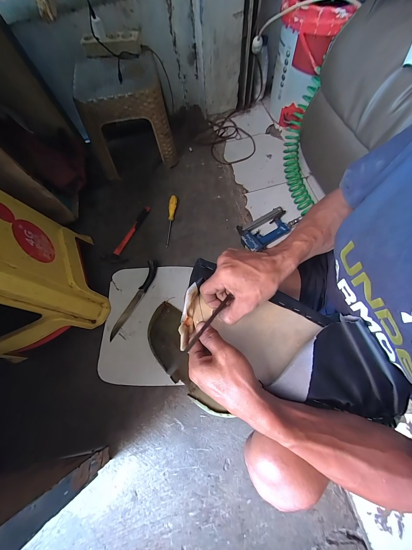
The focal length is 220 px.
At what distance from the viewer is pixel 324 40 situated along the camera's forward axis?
2.502 ft

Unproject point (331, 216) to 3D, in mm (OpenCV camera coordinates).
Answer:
(200, -94, 350)

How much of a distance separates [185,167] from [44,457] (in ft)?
3.668

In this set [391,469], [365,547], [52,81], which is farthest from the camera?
[52,81]

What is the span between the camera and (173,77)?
0.957 metres

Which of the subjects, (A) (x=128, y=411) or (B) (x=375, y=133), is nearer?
(B) (x=375, y=133)

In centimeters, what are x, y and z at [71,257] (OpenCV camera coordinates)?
(-41.0, -5.3, 66.4)

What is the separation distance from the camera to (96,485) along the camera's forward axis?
0.578 metres

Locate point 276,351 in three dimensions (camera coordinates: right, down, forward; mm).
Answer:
(110, 120, 342)

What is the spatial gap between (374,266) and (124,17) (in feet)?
3.602

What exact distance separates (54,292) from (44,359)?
0.378 meters

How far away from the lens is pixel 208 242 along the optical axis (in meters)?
0.824

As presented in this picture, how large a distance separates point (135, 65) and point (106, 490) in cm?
128.6

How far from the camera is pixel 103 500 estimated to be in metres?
0.572

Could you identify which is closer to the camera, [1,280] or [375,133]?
[1,280]

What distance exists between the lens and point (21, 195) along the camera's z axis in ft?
2.112

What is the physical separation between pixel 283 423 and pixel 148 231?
759mm

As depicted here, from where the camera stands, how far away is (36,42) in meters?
0.742

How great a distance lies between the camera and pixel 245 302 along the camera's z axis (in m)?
0.296

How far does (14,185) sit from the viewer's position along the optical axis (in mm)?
614

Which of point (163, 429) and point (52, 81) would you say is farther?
point (52, 81)

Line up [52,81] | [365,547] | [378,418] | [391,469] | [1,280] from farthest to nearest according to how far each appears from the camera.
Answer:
[52,81]
[365,547]
[1,280]
[378,418]
[391,469]

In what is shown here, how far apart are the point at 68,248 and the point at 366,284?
74.2 centimetres
